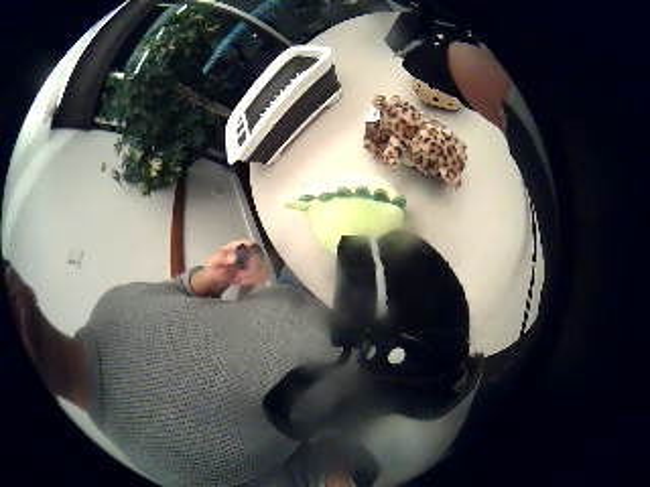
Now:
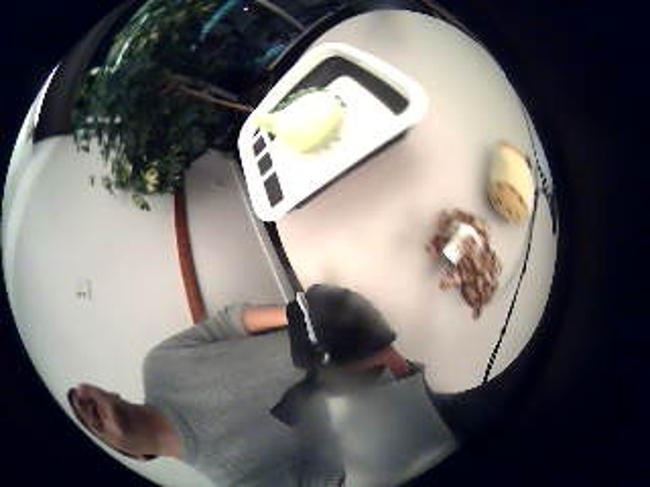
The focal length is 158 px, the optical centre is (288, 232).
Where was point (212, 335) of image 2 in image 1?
[176, 287]
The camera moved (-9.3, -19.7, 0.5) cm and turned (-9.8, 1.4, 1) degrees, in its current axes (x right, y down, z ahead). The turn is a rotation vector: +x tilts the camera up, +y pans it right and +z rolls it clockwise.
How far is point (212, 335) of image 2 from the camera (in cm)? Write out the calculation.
Match in image 1: (176, 287)
Lens distortion: too large to triangulate
Estimated depth: about 35.8 cm
